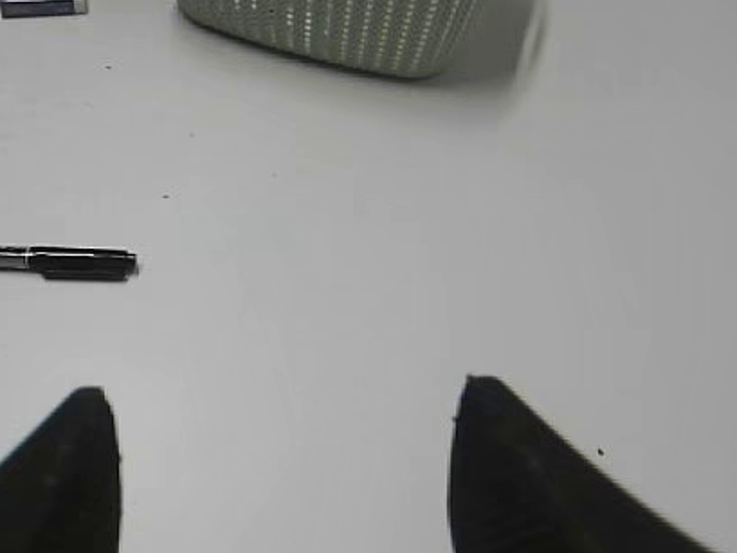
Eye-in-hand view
Say the depth of the spot at (x=67, y=418).
10.2 cm
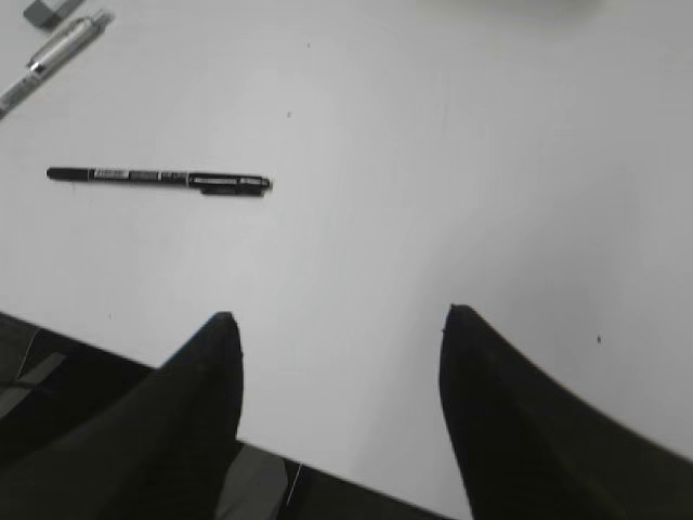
Say the depth of the black pen @ (x=162, y=178).
32.7 cm
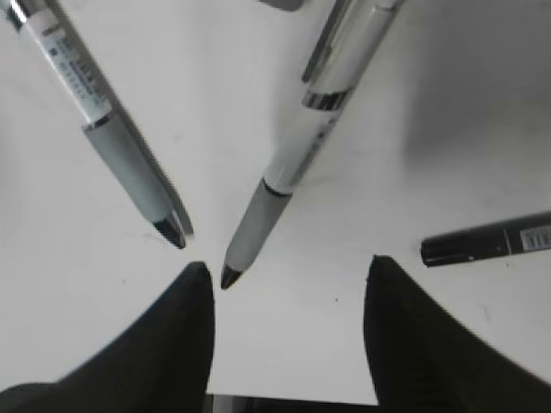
Say the depth of the spot at (x=98, y=25).
14.2 cm
